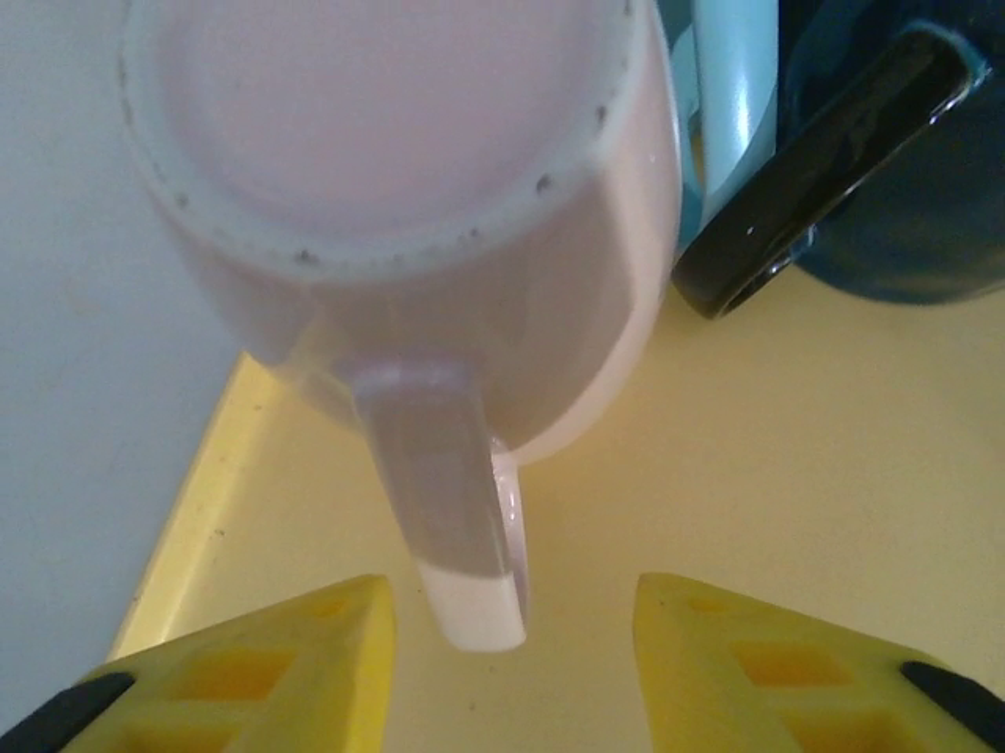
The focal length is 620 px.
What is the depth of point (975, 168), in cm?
10.0
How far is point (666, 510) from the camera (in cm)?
14.7
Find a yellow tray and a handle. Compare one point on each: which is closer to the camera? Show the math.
Yellow tray: at (796, 454), depth ≈ 14.7 cm
Handle: at (922, 74), depth ≈ 8.8 cm
Compare the depths: 8.8 < 14.7
Answer: handle
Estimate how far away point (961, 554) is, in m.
0.140
